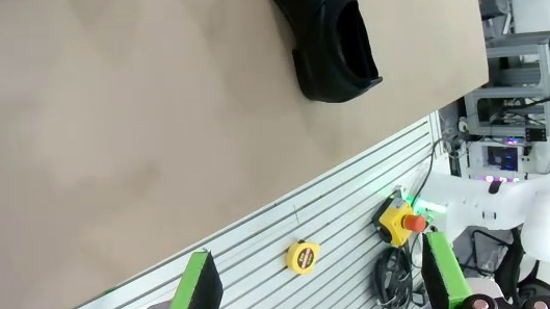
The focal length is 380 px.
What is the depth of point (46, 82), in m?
0.28
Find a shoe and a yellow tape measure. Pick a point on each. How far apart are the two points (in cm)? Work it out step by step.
Shoe: at (317, 4), depth ≈ 40.3 cm
Yellow tape measure: at (304, 256), depth ≈ 66.3 cm
Gap in the image plane ≈ 35.8 cm
Depth gap = 66.3 - 40.3 = 26.0 cm
Straight-line distance = √(gap in the image plane² + depth gap²) = √(35.8² + 26.0²) = 44.2 cm
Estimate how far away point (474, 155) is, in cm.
271.2
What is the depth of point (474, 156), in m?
2.72
